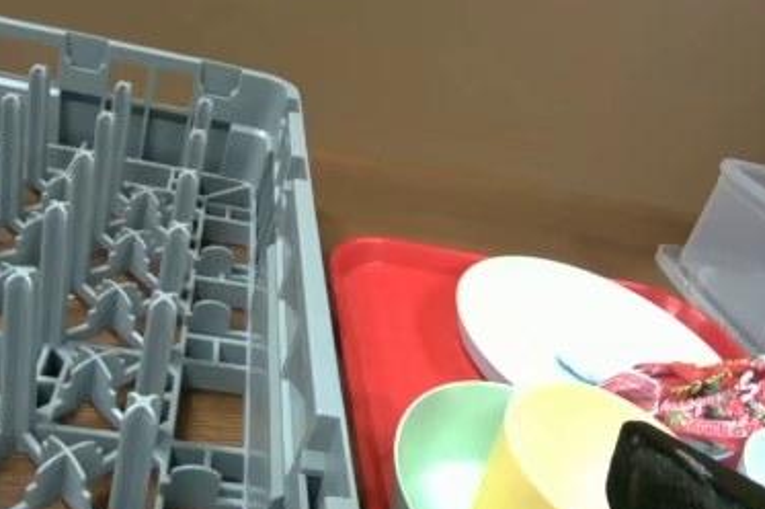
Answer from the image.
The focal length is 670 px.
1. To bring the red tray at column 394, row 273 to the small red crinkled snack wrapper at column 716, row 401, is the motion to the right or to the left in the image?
right
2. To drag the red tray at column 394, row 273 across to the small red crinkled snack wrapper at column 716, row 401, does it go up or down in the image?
down
